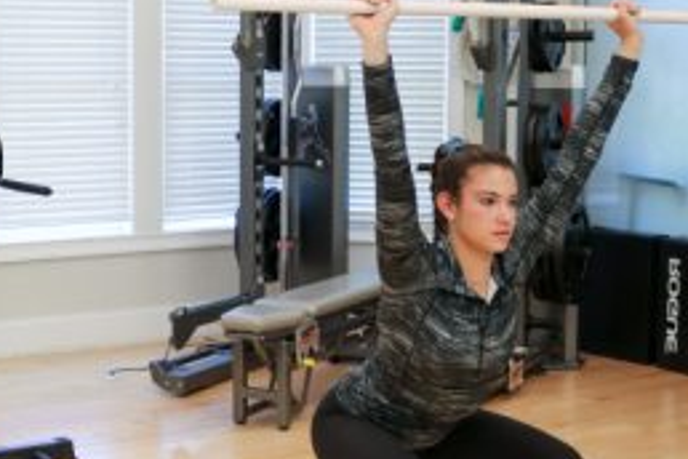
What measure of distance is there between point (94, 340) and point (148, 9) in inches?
60.6

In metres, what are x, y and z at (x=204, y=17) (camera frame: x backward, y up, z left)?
(-6.81, 1.02, 0.67)

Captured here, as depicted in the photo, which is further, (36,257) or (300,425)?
(36,257)

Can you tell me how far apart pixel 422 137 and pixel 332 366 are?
4.78ft

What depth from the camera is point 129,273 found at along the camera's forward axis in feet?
21.6

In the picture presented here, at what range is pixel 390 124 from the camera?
2.70 metres

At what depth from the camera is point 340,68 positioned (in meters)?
5.99

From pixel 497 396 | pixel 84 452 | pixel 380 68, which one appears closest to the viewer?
pixel 380 68

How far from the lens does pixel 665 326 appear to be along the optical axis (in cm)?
610

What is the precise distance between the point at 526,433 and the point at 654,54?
146 inches

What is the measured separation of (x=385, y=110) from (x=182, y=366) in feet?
10.3

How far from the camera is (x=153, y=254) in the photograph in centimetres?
666

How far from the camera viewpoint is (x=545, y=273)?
5.89 meters

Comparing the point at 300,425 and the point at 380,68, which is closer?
the point at 380,68

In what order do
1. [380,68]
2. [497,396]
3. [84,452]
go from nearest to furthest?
[380,68]
[84,452]
[497,396]

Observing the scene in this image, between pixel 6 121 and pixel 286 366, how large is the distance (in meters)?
2.02

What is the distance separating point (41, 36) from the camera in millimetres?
6300

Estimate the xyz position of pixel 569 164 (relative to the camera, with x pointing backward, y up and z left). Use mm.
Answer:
(-3025, 139, -480)

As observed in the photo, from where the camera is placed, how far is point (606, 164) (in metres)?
6.64

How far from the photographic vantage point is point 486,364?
2860 millimetres

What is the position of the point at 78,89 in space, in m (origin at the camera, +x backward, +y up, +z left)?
(-6.43, 0.63, 1.20)

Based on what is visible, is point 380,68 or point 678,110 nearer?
point 380,68

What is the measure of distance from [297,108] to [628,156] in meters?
1.58
